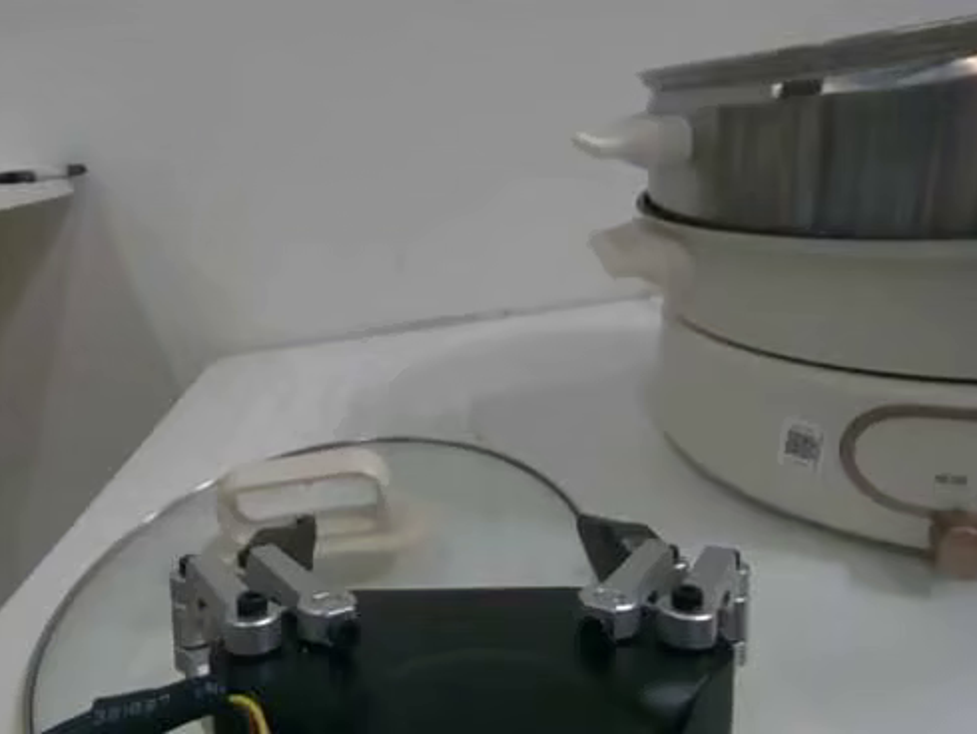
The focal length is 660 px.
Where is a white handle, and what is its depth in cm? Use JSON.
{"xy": [645, 140], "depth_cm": 31.3}
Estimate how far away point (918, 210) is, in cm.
23.6
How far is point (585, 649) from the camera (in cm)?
14.4
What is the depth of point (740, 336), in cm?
31.4
